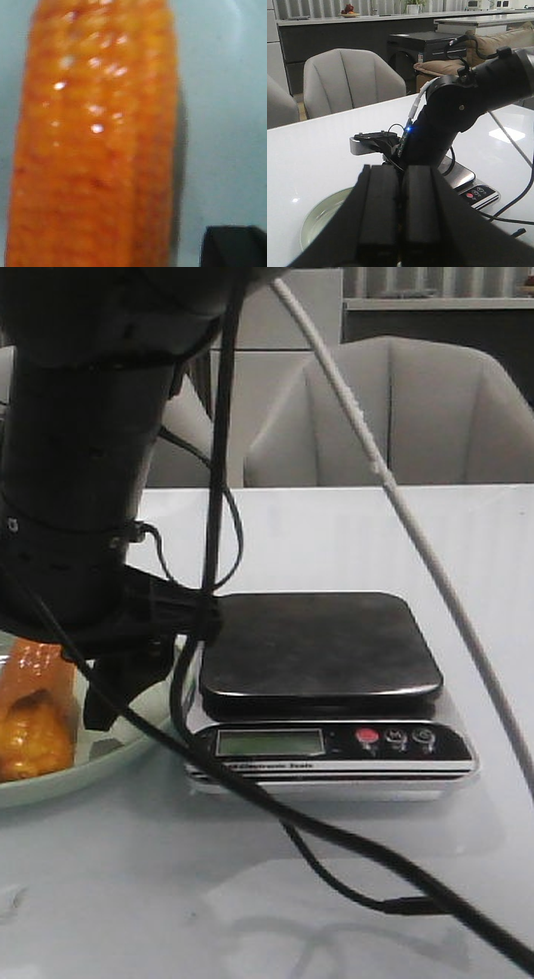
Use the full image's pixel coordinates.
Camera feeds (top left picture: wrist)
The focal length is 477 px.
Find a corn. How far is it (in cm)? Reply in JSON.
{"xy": [94, 167], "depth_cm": 10.6}
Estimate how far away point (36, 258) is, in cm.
11.0
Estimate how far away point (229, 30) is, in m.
0.137
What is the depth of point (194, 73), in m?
0.140
